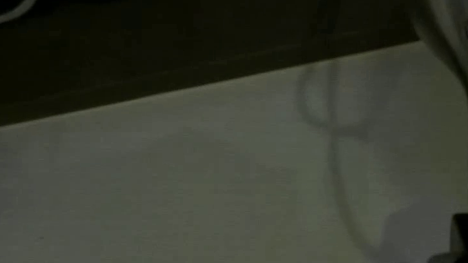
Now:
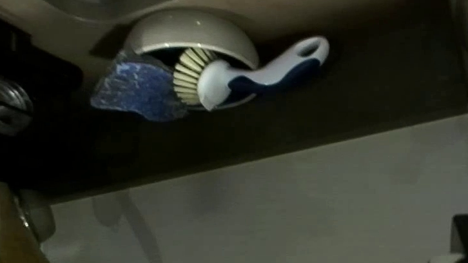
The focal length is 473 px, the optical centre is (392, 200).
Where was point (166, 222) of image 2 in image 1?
out of view
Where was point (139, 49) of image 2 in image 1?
out of view
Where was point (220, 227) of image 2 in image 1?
out of view
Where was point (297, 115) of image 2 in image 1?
[117, 38]
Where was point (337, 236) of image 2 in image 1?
[180, 250]
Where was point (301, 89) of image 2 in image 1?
out of view
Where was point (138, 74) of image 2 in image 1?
out of view
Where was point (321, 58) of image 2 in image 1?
out of view
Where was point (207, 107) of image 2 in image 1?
out of view
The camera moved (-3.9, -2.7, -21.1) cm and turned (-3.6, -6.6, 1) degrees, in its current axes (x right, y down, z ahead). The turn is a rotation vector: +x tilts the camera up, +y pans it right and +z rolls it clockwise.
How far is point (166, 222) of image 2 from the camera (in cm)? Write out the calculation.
Same point in image 1: out of view, so can't triangulate
Estimated depth ≈ 56.4 cm
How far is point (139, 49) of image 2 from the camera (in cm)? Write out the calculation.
Same point in image 1: out of view, so can't triangulate
Estimated depth ≈ 42.3 cm
